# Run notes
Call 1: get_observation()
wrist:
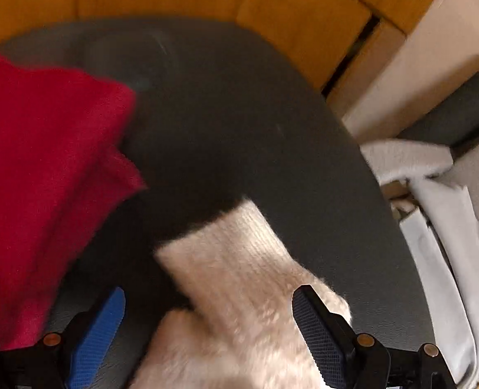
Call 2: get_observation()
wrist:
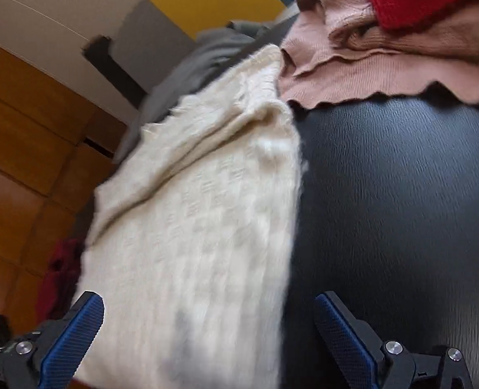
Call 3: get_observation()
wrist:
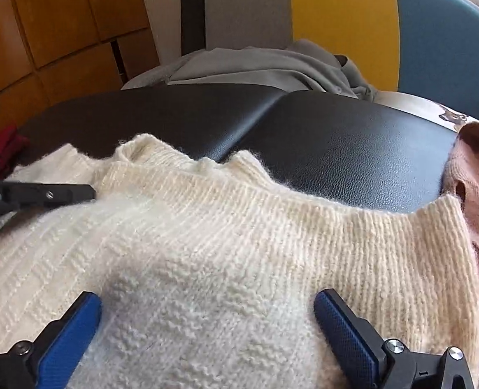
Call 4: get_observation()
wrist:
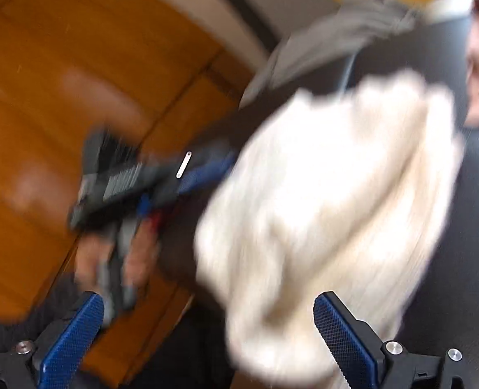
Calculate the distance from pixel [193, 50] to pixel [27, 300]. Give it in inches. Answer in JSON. {"result_in": 66.3}
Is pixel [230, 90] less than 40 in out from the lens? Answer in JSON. {"result": false}
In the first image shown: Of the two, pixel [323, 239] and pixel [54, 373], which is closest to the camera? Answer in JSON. {"result": "pixel [54, 373]"}
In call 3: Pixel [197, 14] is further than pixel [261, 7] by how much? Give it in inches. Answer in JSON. {"result_in": 6.3}
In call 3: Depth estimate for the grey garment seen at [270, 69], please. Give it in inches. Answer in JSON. {"result_in": 26.1}
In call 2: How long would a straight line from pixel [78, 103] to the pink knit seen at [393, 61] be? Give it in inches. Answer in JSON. {"result_in": 69.0}
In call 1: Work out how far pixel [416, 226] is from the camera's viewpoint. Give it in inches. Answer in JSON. {"result_in": 13.9}
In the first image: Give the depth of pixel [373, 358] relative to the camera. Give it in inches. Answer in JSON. {"result_in": 2.2}
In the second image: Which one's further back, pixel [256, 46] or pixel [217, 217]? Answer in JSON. {"result": "pixel [256, 46]"}
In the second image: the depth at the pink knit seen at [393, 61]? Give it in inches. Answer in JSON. {"result_in": 6.3}
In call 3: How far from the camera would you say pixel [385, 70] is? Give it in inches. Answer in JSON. {"result_in": 25.3}
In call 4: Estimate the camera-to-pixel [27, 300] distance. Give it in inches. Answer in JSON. {"result_in": 30.8}
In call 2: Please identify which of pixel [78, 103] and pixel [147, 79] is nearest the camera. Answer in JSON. {"result": "pixel [147, 79]"}
